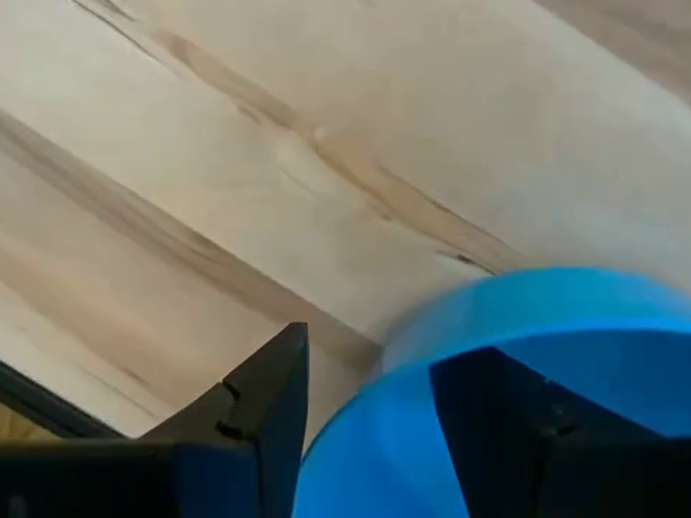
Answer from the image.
**Question:** Is the separation between pixel [303, 184] and the camera under 6 centimeters?
**Answer:** Nope

**Question:** What's the depth to pixel [330, 476] (cm)?
**Answer:** 11.6 centimeters

**Question:** Which is further into the scene, pixel [275, 287] or pixel [235, 422]?
**Answer:** Pixel [275, 287]

